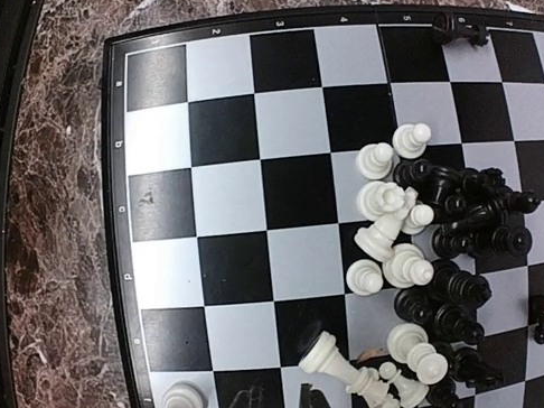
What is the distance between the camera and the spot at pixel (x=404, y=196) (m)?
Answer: About 0.148 meters
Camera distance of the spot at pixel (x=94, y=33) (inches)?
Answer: About 7.7 inches
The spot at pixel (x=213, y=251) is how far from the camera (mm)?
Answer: About 168 millimeters
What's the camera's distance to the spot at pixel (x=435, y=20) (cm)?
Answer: About 16.3 centimeters
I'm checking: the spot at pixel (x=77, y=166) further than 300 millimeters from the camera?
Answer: No
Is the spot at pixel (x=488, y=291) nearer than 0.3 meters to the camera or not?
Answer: Yes
